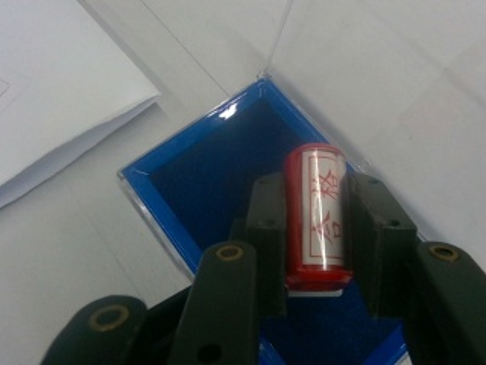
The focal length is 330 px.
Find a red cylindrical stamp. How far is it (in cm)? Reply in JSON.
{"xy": [319, 272], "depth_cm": 8.5}
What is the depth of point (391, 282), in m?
0.075
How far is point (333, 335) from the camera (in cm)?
12.9
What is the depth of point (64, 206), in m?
0.155
